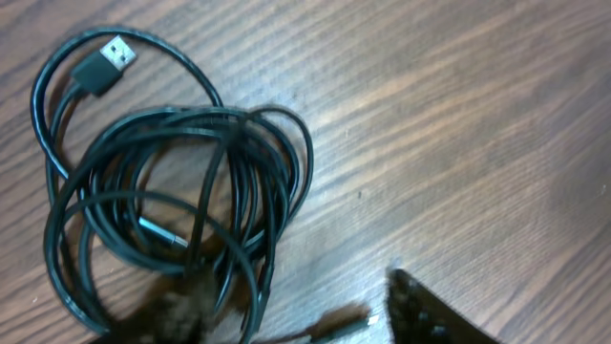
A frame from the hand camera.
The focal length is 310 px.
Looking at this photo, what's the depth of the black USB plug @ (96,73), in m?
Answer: 0.158 meters
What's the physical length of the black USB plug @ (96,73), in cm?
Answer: 3.2 centimeters
